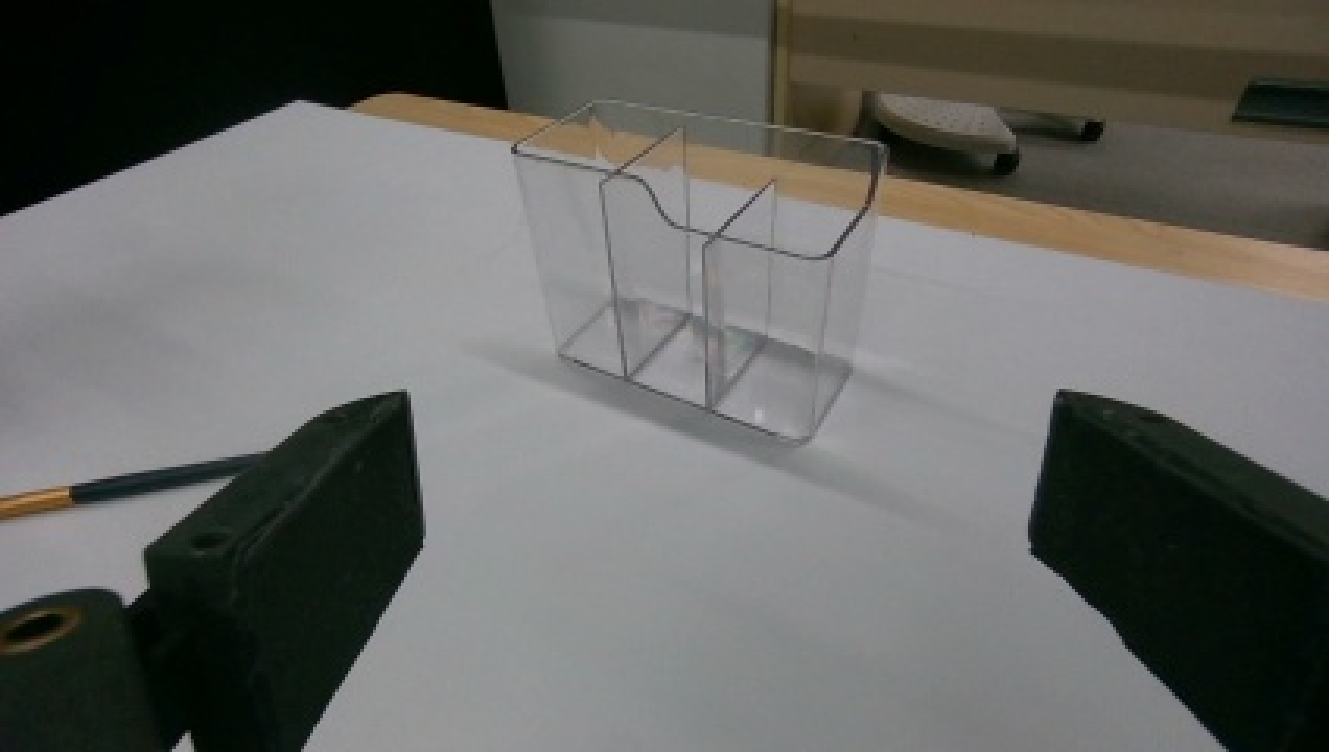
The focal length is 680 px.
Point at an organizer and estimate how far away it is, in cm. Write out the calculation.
Location: (763, 214)
Edge pixels: (661, 391), (705, 115)
Size in the image = sqrt((705 - 661)^2 + (391 - 115)^2) = 279 px
Real size ≈ 11.3 cm
Distance = focal length * real size / size in the image = 680 * 11.3 / 279 = 27.5 cm
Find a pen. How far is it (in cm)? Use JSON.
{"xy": [117, 487], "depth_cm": 26.8}
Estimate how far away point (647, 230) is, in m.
0.240
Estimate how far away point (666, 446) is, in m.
0.272
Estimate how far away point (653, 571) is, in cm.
22.8
